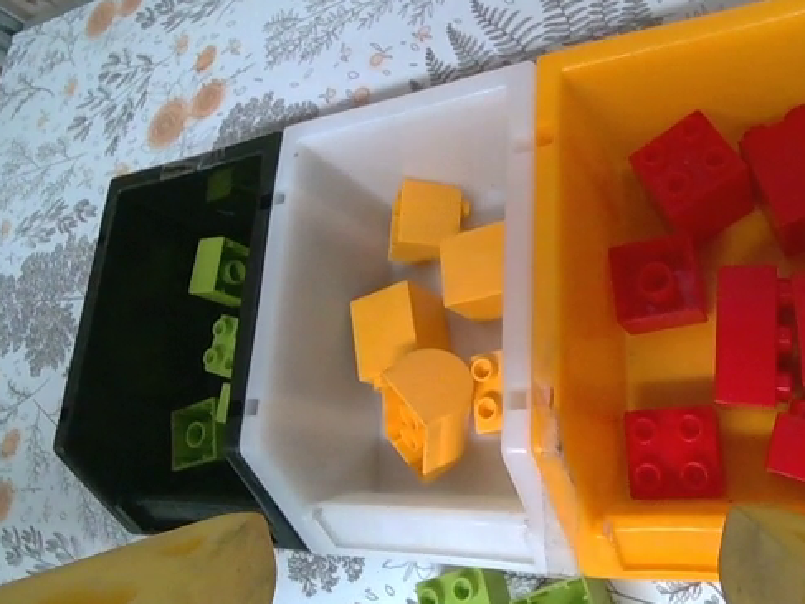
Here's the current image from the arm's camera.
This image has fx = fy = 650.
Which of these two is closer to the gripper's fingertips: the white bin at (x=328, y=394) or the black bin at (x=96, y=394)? the white bin
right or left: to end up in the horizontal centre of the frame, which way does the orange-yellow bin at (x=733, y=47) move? left
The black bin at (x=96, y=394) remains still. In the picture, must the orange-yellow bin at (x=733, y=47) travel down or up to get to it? down
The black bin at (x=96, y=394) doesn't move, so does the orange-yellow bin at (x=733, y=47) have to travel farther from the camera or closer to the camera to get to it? farther
